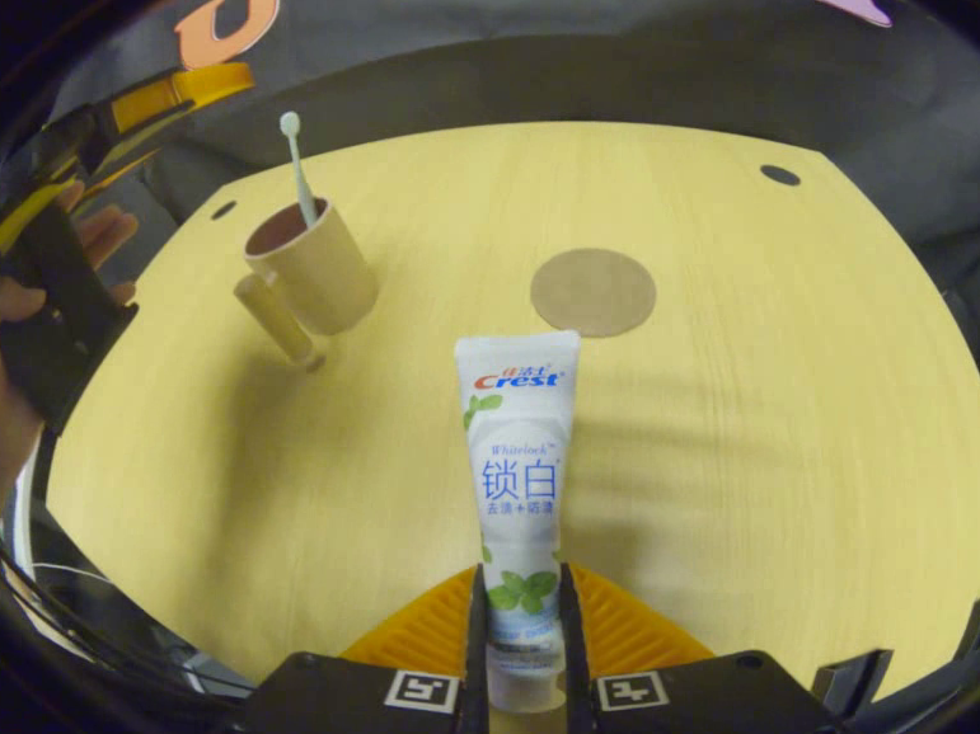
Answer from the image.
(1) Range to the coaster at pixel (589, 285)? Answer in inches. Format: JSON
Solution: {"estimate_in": 11.8}
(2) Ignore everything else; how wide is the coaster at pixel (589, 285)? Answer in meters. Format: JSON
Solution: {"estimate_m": 0.094}
